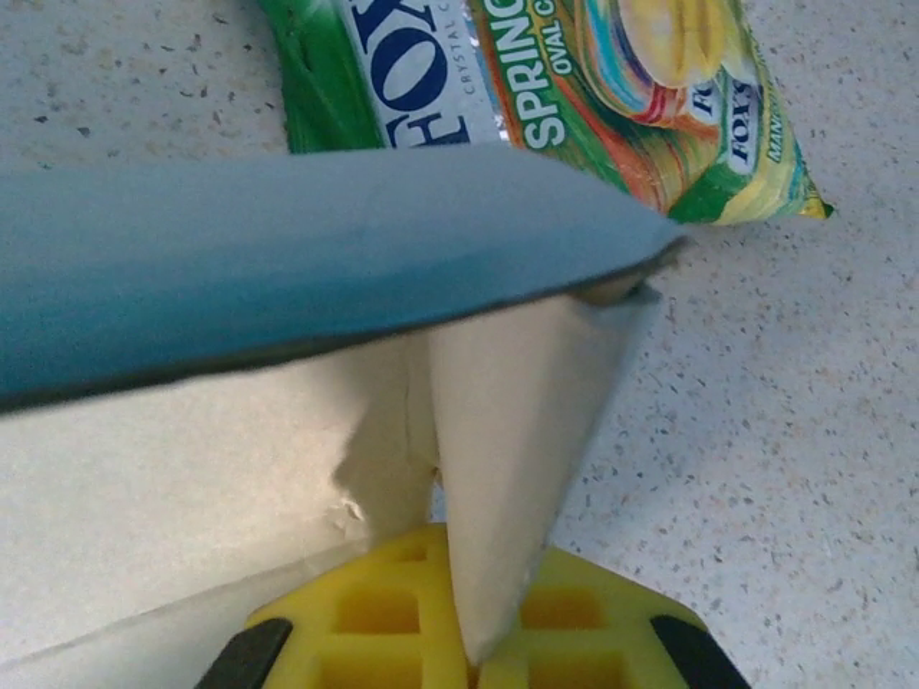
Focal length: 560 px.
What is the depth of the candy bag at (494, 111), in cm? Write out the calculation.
Actual size ≈ 14.2 cm
Endpoints: (287, 111), (784, 111)
Size in pixels = 784 - 287 = 497 px
Depth = focal length × actual size / size in pixels = 560 × 14.2 / 497 = 16.0 cm
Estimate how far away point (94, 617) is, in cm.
10.3
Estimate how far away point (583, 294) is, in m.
0.05
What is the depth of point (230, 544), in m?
0.10
